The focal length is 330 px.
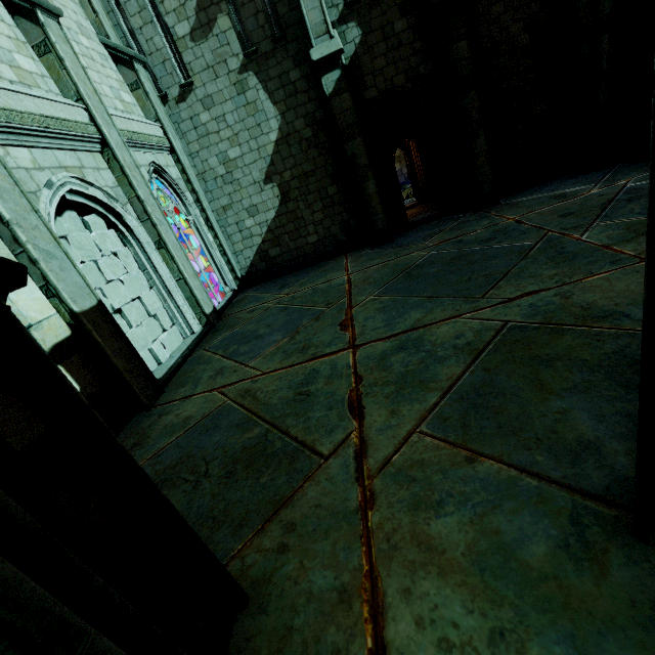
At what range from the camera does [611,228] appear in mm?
5727

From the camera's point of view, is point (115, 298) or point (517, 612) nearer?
point (517, 612)

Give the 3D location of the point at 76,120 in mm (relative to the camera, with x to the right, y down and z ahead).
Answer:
(-4927, -4064, 6422)

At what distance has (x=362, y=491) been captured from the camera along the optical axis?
2.92 meters

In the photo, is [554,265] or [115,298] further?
[115,298]

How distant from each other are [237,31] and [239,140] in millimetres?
2677

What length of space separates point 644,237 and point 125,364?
864cm

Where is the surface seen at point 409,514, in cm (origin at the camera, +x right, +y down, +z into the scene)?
(65, 148, 259)

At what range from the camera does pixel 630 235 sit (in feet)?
17.3

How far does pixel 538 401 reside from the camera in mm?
3094

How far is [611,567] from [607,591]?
0.14 metres

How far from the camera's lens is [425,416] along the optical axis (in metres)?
3.44

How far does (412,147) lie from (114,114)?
33.0 feet

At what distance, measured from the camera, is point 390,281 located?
726cm

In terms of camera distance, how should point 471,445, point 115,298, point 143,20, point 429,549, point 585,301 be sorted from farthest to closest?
point 143,20, point 115,298, point 585,301, point 471,445, point 429,549

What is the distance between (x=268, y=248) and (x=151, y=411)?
7.10 meters

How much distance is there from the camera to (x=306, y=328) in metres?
6.65

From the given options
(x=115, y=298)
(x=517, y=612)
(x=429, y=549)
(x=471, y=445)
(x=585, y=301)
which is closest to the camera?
(x=517, y=612)

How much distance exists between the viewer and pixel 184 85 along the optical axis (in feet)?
31.6

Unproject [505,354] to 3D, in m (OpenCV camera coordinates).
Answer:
(2.08, 0.32, 3.84)

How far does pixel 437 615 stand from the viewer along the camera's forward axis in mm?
1992

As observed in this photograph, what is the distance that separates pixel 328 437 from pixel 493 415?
5.64 ft

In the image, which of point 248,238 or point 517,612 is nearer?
point 517,612
